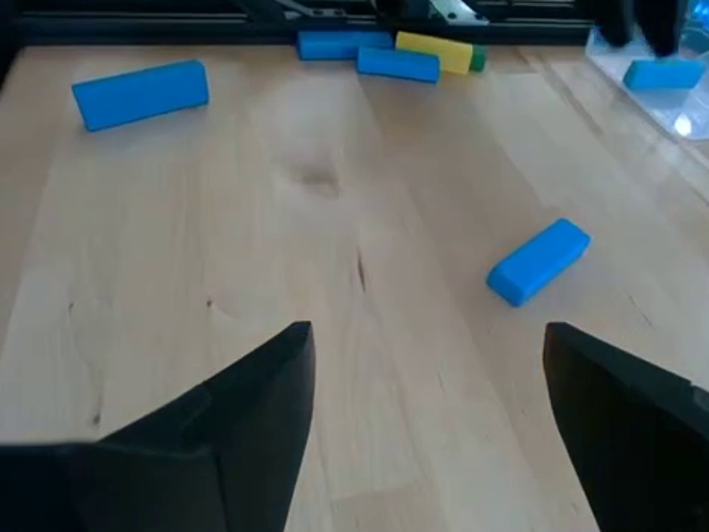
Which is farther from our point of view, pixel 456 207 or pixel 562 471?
pixel 456 207

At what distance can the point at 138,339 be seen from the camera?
256 mm

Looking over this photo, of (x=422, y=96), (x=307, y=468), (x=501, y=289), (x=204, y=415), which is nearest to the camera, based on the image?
(x=204, y=415)

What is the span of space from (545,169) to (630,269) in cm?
10.8

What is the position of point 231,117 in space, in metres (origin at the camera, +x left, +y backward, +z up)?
(0.095, -0.389, 0.115)

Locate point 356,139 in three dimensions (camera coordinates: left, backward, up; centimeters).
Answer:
(-0.2, -38.5, 9.9)

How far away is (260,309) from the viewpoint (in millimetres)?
274

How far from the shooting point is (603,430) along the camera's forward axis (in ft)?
0.263

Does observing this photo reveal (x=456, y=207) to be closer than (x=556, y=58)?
Yes

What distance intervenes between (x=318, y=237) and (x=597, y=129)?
0.936 feet

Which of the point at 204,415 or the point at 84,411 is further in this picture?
the point at 84,411

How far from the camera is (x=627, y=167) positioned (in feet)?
1.289

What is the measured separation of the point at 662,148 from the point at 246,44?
392 mm

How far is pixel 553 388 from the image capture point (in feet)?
0.327

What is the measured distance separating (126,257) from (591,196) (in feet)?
1.059

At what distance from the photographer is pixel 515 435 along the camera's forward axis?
23.7 centimetres

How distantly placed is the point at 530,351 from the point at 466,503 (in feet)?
0.304

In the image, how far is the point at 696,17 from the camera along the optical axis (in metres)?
0.536

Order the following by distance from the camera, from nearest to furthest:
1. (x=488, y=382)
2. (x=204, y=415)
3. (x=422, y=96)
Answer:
1. (x=204, y=415)
2. (x=488, y=382)
3. (x=422, y=96)

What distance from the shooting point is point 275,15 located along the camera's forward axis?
454 millimetres

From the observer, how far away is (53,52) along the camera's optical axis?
0.430 m

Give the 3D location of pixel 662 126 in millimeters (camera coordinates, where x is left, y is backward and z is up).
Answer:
(-288, -438, 130)

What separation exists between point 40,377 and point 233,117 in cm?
23.1
